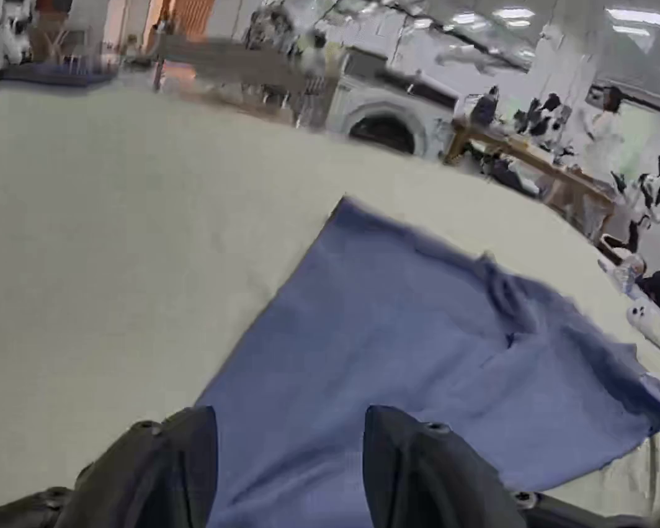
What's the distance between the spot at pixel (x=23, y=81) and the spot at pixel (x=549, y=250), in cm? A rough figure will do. 144 cm
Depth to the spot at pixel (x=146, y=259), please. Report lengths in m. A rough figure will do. 0.31 m
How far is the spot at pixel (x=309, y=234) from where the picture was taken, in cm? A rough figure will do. 46 cm
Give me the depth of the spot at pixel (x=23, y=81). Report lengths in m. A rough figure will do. 0.60 m
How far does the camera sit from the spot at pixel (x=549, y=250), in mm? 800 mm
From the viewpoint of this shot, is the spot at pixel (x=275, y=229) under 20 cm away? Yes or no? no
